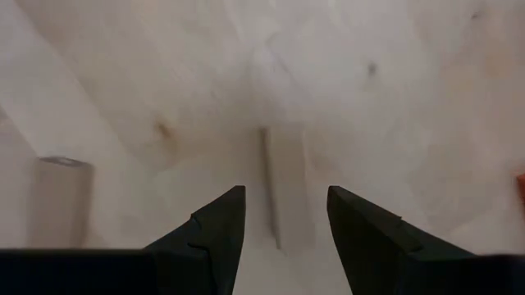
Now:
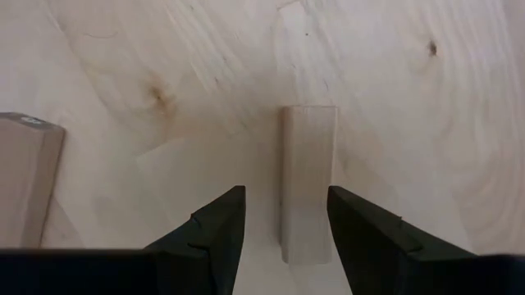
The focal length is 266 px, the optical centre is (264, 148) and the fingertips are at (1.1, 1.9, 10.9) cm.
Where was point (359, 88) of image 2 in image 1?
[321, 107]
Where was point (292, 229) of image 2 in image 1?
[282, 222]
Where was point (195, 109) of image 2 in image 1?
[193, 136]
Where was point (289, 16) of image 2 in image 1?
[260, 57]
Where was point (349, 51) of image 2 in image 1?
[309, 79]
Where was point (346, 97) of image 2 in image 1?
[311, 114]
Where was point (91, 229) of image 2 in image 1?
[118, 237]
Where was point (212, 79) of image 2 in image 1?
[205, 111]
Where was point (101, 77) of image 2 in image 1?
[116, 120]
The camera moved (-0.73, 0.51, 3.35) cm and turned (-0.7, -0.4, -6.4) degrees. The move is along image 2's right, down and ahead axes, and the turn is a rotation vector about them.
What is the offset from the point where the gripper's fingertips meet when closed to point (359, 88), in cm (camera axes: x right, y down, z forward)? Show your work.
Same point in image 1: (321, 107)
Lens distortion: small
Corrected for the turn = (321, 107) rotated by (0.7, 0.4, 6.4) degrees = (327, 110)
Disparity in x = 327 − 359 = -32 px
Pixels from centre = 327 − 264 = 63 px
Depth = (focal length × move right − pixels from centre × move ahead) / disparity = (266 × (-0.73) − 63 × 3.35) / (-32) = (-194.18 − 211.05) / (-32) = -405.23 / (-32) = 12.7 cm
Right of the camera = (x − centre x) × depth / focal length = (359 − 264) × 12.7 / 266 = 4.5 cm
Down from the camera = (y − centre y) × depth / focal length = (88 − 148) × 12.7 / 266 = -2.9 cm
From the fingertips = (right, down, depth) − fingertips = (4.5, -2.9, 12.7) − (1.1, 1.9, 10.9) = (3.4, -4.8, 1.8) cm
Between the fingers? no
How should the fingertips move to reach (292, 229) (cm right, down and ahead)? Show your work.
Same point in image 1: (282, 222)
Lens distortion: small
Corrected for the turn = (282, 222) rotated by (0.7, 0.4, 6.4) degrees = (276, 220)
Disparity in x = 276 − 292 = -16 px
Pixels from centre = 276 − 264 = 12 px
Depth = (focal length × move right − pixels from centre × move ahead) / disparity = (266 × (-0.73) − 12 × 3.35) / (-16) = (-194.18 − 40.2) / (-16) = -234.38 / (-16) = 14.6 cm
Right of the camera = (x − centre x) × depth / focal length = (292 − 264) × 14.6 / 266 = 1.5 cm
Down from the camera = (y − centre y) × depth / focal length = (229 − 148) × 14.6 / 266 = 4.4 cm
From the fingertips = (right, down, depth) − fingertips = (1.5, 4.4, 14.6) − (1.1, 1.9, 10.9) = (0.4, 2.5, 3.7) cm
Between the fingers? no
